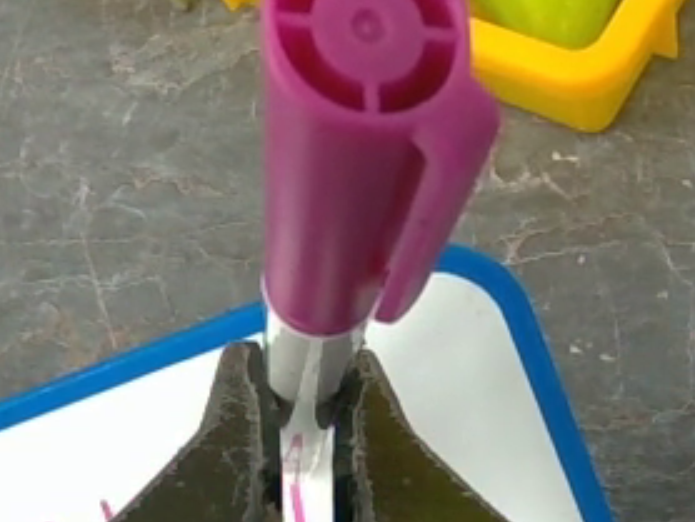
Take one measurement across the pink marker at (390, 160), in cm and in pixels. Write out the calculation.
True span ≈ 1.4 cm
Edges: (265, 162), (482, 160)
Span in pixels = √((482 - 265)² + (162 - 160)²) = 217 px
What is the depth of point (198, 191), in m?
0.41
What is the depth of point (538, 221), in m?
0.35
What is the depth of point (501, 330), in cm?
19.5
